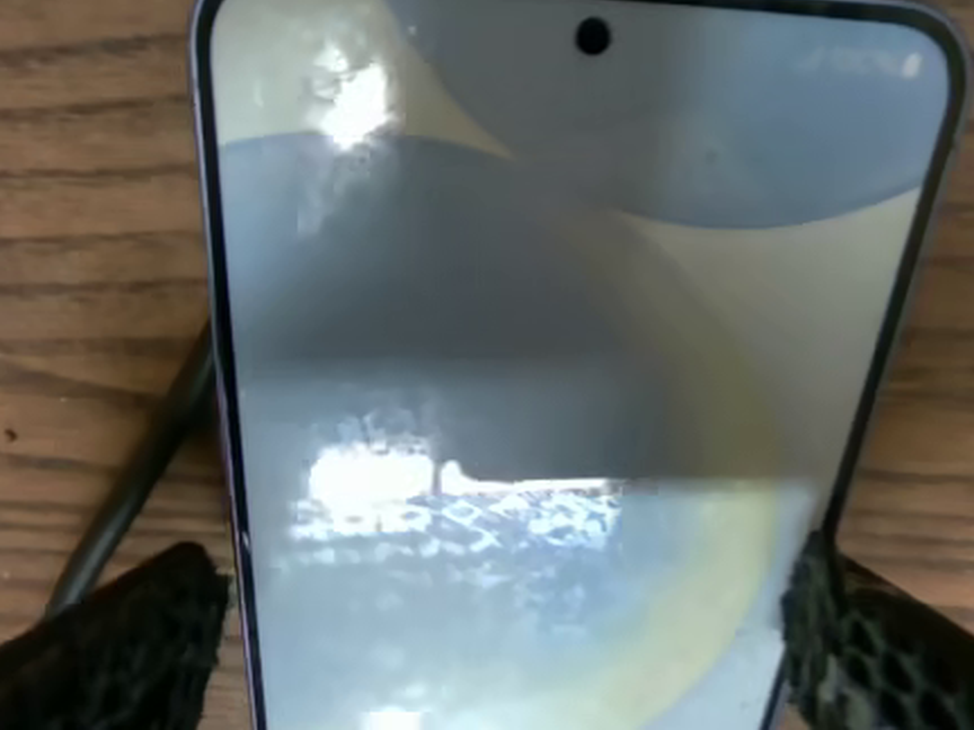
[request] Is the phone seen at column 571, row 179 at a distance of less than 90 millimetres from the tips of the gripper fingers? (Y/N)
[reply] Y
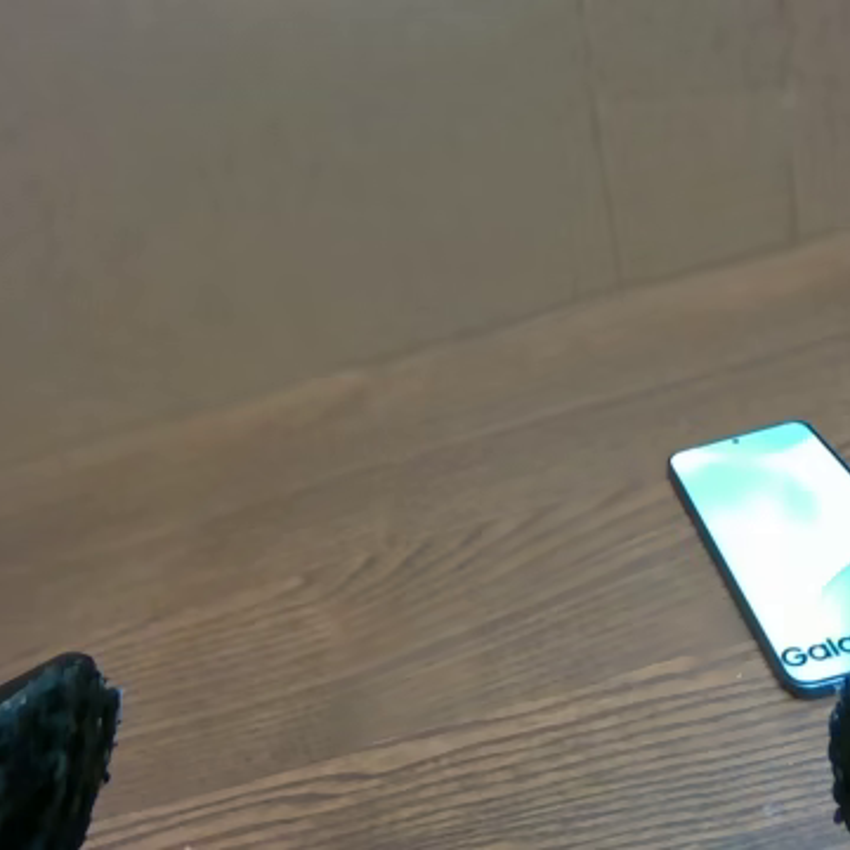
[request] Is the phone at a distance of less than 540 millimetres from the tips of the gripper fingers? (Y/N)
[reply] Y
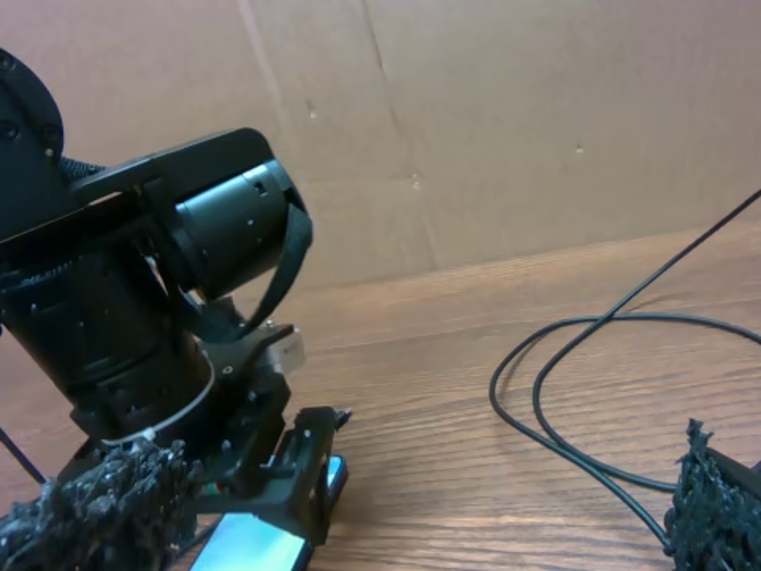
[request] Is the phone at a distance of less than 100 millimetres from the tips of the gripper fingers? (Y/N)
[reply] N
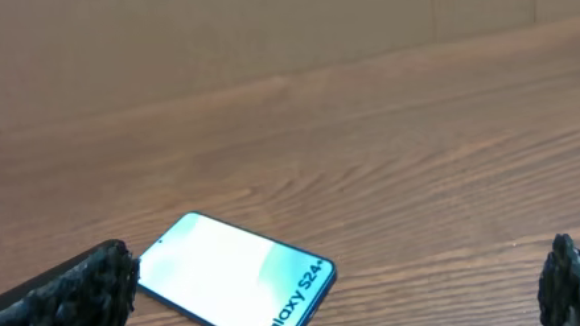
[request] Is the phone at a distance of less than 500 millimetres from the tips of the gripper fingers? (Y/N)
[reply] Y
